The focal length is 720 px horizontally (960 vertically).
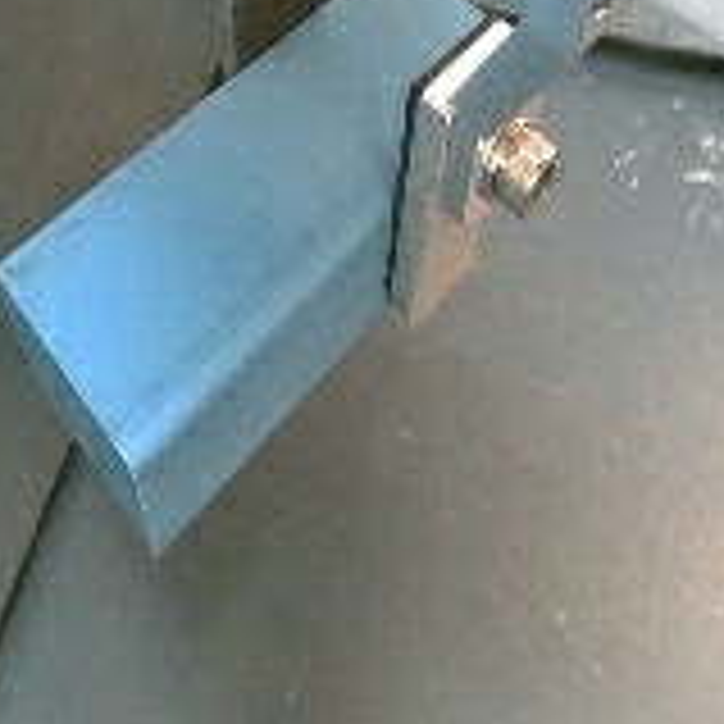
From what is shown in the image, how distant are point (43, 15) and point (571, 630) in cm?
19.1

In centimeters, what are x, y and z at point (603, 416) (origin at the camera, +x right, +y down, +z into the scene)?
(6.8, 1.2, 21.1)

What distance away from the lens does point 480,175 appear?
0.405 ft

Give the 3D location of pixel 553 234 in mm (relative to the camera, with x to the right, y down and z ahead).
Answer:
(62, -32, 240)

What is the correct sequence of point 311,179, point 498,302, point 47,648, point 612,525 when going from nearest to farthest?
point 311,179
point 47,648
point 612,525
point 498,302

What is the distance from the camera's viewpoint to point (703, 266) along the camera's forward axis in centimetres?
23.9

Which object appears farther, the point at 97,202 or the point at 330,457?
the point at 330,457

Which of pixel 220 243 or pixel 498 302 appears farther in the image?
pixel 498 302

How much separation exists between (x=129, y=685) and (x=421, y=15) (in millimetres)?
136

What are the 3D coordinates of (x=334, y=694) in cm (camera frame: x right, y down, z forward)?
(-0.7, 5.9, 17.1)

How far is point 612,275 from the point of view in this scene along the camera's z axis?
23.5cm

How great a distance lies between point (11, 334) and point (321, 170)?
9.3cm

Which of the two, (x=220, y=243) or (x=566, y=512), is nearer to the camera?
(x=220, y=243)

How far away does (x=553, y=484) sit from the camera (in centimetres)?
20.0

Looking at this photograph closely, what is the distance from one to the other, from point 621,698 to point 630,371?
0.242 feet

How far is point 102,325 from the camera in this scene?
0.118 meters

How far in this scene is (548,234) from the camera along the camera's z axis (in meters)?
0.240

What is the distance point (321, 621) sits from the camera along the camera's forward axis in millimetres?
178

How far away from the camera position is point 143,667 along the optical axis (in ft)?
0.555

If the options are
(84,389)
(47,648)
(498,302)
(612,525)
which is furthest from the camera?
(498,302)

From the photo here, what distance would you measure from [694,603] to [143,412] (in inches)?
5.75

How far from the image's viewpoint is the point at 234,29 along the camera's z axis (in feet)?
0.483

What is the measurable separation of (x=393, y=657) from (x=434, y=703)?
0.040ft
